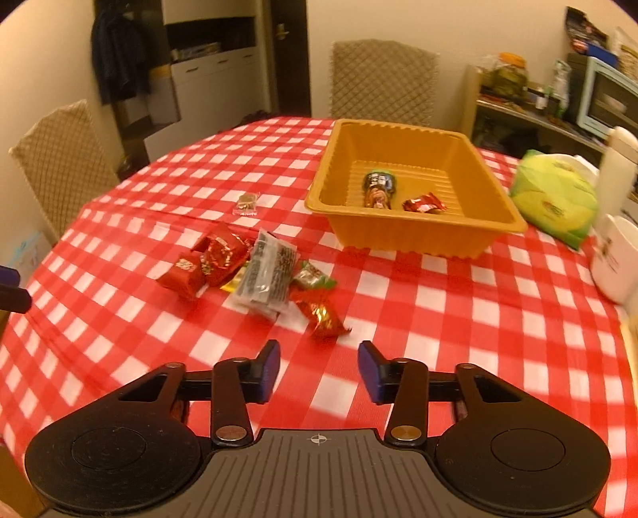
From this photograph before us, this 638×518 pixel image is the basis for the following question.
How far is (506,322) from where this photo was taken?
236 millimetres

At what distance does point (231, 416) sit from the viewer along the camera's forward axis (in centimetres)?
6.3

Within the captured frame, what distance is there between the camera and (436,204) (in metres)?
0.349

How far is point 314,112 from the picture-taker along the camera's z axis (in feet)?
4.547

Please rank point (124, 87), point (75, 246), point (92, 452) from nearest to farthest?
1. point (92, 452)
2. point (75, 246)
3. point (124, 87)

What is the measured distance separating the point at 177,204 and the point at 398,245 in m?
0.317

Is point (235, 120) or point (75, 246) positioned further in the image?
point (235, 120)

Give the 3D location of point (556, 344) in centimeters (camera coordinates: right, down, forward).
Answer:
(22.8, 6.5, 21.3)

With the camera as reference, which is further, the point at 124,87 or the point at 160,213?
the point at 124,87

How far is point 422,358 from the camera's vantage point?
221 mm

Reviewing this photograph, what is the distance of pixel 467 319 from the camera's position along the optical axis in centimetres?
24.2

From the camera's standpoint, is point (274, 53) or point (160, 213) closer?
point (160, 213)

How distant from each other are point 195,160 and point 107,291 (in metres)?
0.333

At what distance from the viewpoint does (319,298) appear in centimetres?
24.8

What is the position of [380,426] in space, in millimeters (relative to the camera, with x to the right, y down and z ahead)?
(43, 105, 186)

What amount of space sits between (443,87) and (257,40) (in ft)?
7.910

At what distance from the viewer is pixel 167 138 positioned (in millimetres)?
1938

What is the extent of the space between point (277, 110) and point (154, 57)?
1.677 metres

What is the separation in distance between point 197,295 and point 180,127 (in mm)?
2341

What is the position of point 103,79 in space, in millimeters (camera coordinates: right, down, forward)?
(-1515, -1383, 1325)

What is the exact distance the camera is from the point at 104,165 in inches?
41.79

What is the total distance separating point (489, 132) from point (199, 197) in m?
1.247

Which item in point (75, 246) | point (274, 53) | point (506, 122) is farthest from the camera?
point (274, 53)
